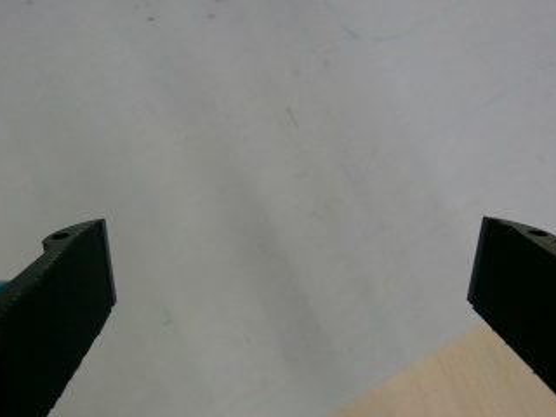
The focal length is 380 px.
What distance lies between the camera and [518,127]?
0.276 m

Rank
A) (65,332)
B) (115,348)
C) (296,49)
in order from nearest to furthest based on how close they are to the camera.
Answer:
1. (65,332)
2. (115,348)
3. (296,49)

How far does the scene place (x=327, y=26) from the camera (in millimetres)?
266

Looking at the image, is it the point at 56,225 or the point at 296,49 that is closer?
the point at 56,225

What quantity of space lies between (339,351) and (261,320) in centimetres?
5.6

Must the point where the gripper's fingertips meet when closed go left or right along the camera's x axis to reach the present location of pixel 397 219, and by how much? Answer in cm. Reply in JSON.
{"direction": "right", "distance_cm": 8.0}

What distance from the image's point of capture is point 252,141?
0.837ft

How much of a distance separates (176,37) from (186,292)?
0.174 meters

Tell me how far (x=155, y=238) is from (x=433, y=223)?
0.187 meters

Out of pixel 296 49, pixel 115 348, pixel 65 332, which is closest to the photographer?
pixel 65 332

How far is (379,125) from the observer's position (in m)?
0.265

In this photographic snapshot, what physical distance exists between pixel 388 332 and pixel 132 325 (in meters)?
0.168

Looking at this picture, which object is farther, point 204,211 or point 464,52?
point 464,52

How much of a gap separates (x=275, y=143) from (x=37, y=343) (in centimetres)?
20.9

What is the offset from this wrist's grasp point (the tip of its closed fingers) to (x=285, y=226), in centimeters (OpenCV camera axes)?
(0.4, 0.6, 14.1)

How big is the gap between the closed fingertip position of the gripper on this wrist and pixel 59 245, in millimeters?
59

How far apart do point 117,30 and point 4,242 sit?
0.529 ft

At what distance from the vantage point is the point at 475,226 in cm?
26.8

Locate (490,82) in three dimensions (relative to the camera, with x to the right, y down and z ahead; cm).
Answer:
(14.9, -8.9, 27.6)

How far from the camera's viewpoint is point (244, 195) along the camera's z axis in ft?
0.827

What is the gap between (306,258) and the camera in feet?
0.833

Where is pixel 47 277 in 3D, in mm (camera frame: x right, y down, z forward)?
(-44, 13, 68)

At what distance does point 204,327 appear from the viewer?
244 millimetres

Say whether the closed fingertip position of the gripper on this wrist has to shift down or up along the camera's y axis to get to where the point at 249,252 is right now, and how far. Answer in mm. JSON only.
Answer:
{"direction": "down", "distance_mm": 23}

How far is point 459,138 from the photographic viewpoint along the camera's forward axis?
27.1 cm

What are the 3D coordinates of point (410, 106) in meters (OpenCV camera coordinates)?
(0.091, -0.071, 0.269)
